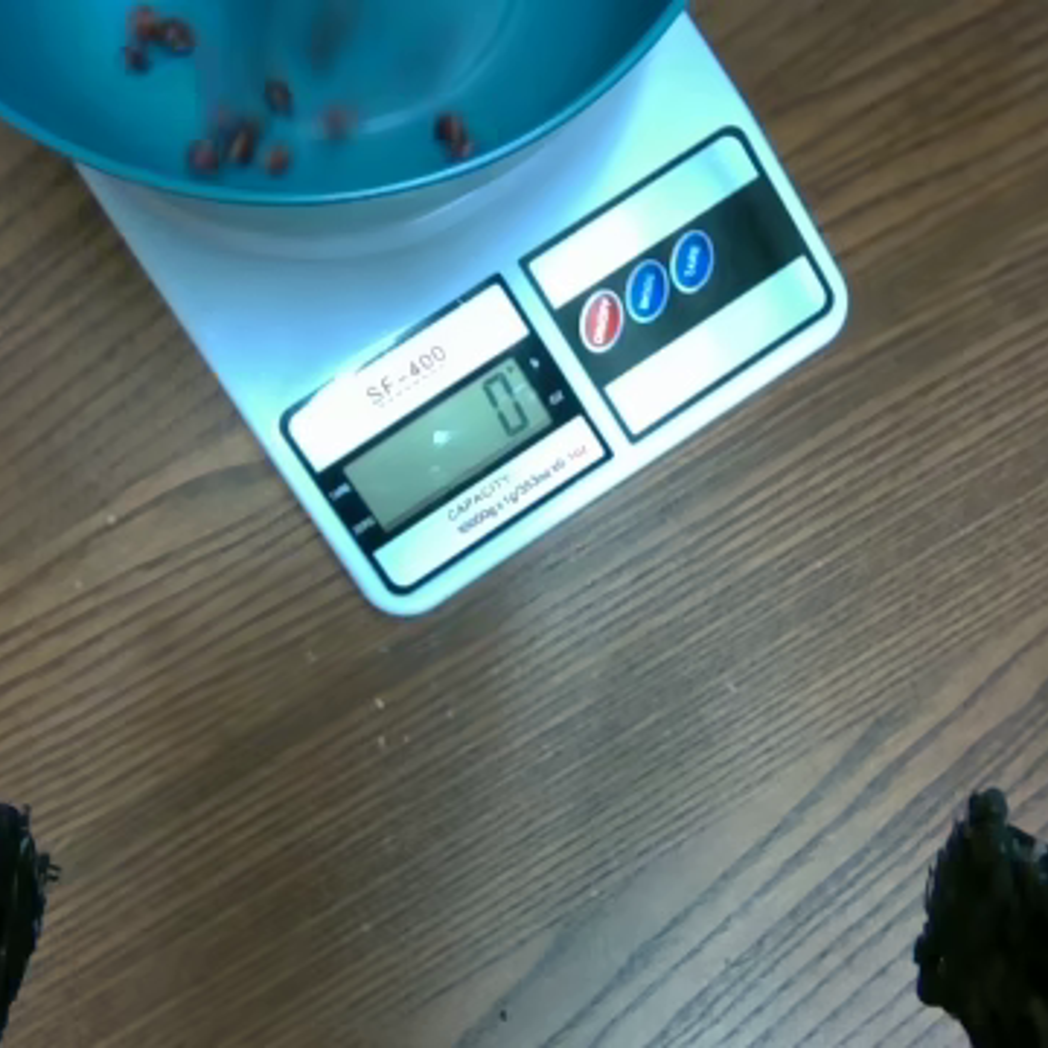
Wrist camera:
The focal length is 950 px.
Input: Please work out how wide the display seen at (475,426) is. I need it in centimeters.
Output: 1.9 centimeters.
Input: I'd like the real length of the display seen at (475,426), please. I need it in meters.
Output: 0.053 meters.
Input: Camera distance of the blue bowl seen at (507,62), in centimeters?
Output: 23.6 centimeters.
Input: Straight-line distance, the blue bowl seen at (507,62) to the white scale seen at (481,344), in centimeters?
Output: 7.0 centimeters.
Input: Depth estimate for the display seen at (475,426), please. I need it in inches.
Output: 9.7 inches.
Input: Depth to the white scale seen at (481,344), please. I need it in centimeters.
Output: 24.2 centimeters.
